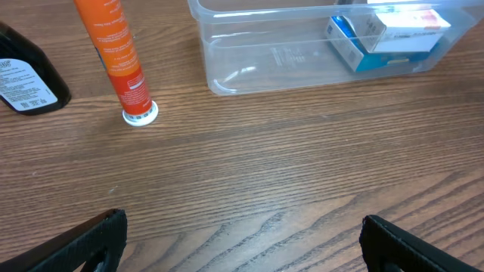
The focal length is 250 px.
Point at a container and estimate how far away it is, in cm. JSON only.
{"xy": [269, 52], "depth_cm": 23.0}
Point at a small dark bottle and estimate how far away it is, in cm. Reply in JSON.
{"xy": [34, 89], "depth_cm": 22.3}
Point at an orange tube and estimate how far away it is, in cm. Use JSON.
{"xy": [101, 12], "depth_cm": 15.5}
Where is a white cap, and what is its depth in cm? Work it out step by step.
Pixel: (137, 120)
Endpoints: (125, 120), (158, 110)
Size in the image = √((158 - 125)² + (120 - 110)²) = 34 px
True size ≈ 3.2 cm
Distance = focal length × true size / size in the image = 250 × 3.2 / 34 = 23.5 cm
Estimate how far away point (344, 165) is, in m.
0.229
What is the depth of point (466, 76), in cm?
31.5
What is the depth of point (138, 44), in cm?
31.6
